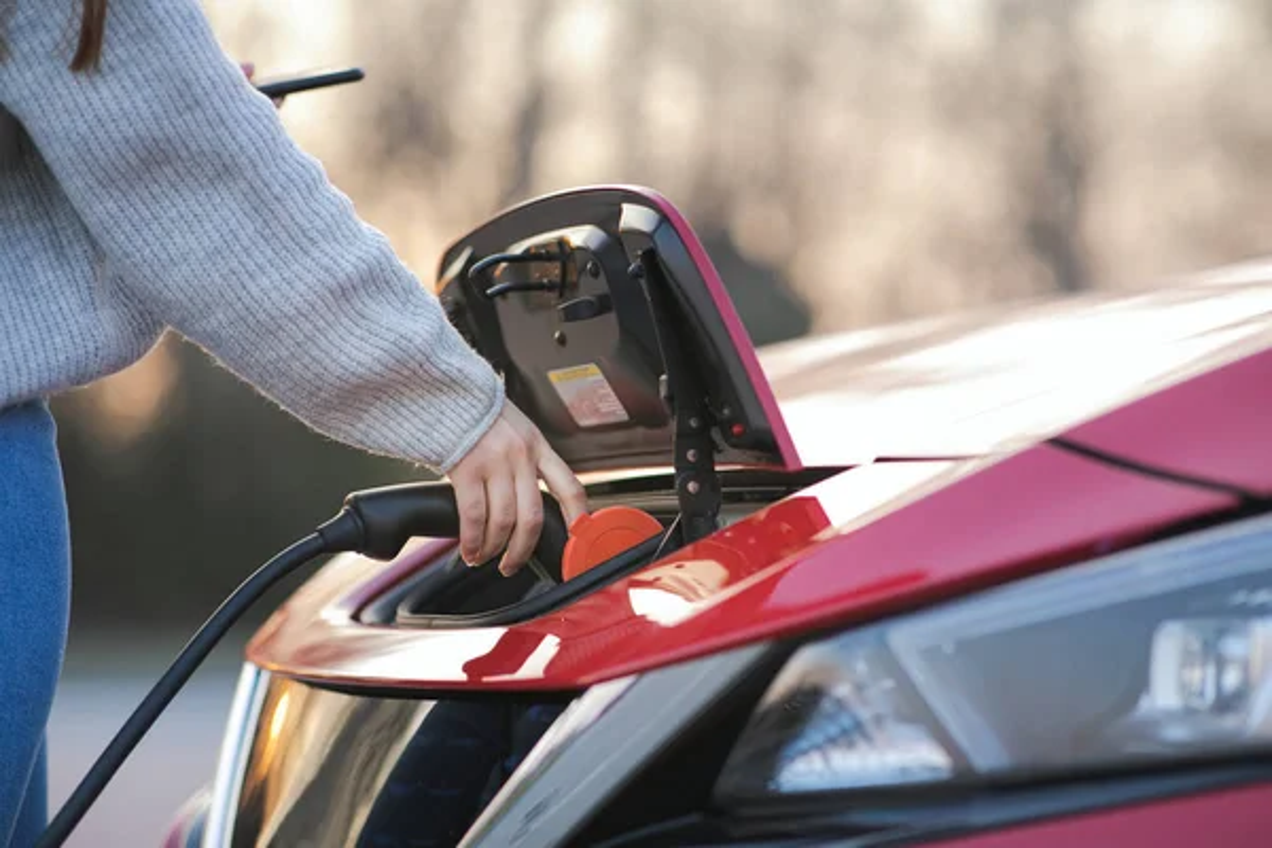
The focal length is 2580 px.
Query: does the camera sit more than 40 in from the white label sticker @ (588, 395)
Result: Yes.
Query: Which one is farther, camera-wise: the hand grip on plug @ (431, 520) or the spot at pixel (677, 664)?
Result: The hand grip on plug @ (431, 520) is further.
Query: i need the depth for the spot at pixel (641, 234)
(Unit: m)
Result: 1.769 m, roughly.
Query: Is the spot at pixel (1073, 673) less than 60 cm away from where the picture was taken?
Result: No.
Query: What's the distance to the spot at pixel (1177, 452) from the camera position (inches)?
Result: It's about 56.7 in away.
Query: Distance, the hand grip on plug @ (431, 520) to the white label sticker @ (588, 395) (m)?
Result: Looks like 0.243 m.
